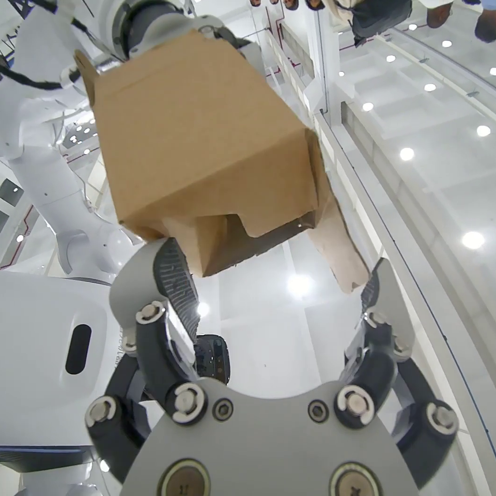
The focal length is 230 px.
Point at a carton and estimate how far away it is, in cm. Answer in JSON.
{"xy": [200, 140], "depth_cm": 8.7}
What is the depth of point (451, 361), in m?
3.216
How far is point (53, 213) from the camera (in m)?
0.417
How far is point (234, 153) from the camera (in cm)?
8.4
